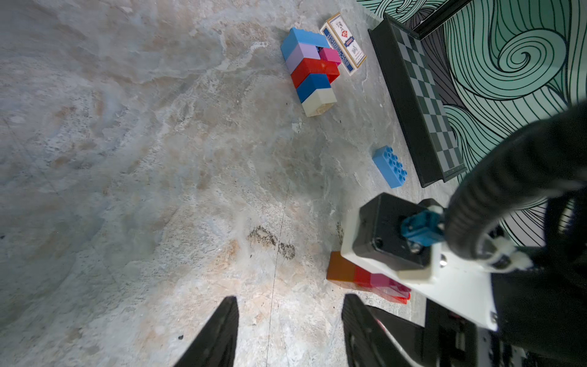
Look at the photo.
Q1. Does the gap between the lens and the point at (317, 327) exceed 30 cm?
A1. nope

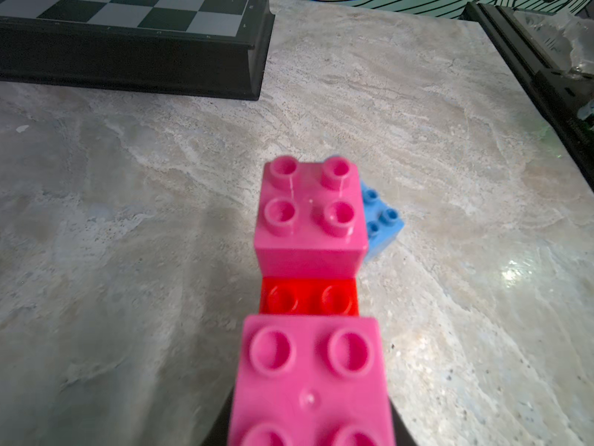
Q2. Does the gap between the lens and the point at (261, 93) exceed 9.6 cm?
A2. yep

